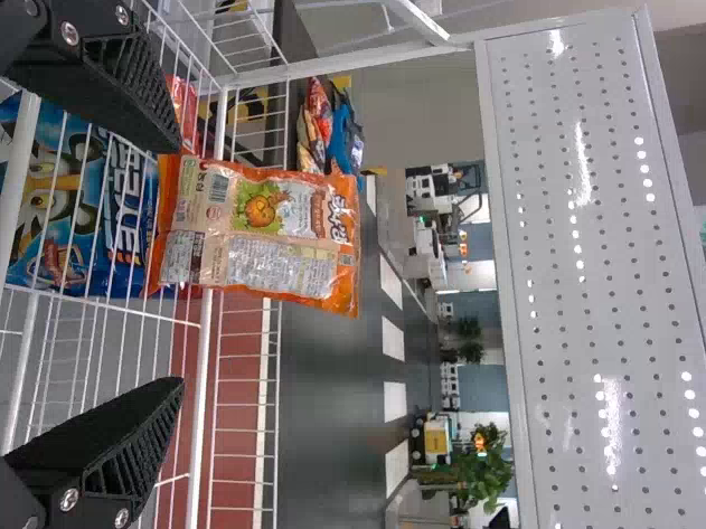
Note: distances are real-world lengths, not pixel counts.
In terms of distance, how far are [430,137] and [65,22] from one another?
2326 mm

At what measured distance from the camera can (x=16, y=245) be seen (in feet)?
1.525

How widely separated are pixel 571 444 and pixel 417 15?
474 mm

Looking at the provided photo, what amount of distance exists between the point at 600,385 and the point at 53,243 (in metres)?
0.570

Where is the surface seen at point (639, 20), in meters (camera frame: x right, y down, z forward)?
(0.322, -0.275, 0.487)

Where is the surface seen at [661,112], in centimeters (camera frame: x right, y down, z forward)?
(32.4, -16.0, 45.4)

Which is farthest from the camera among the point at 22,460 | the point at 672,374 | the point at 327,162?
the point at 327,162

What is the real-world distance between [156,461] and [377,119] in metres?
2.222

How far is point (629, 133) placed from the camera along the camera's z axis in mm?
455

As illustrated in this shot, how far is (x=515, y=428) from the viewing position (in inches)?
16.32

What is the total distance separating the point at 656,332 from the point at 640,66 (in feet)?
0.958

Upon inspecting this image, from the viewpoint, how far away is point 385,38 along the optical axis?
1.915m

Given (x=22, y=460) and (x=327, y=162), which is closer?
(x=22, y=460)

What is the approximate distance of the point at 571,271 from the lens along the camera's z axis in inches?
17.30

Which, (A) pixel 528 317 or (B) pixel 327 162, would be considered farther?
(B) pixel 327 162

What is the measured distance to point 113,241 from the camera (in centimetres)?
48.3

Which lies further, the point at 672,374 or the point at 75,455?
the point at 672,374

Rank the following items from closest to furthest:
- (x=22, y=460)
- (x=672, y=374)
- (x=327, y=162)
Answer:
(x=22, y=460)
(x=672, y=374)
(x=327, y=162)

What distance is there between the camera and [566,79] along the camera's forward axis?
487mm

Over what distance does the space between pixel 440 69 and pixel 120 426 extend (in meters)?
2.063

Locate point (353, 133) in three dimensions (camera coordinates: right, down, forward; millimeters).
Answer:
(0, -544, 1827)

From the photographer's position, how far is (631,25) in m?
0.486

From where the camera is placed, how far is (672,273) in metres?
0.415
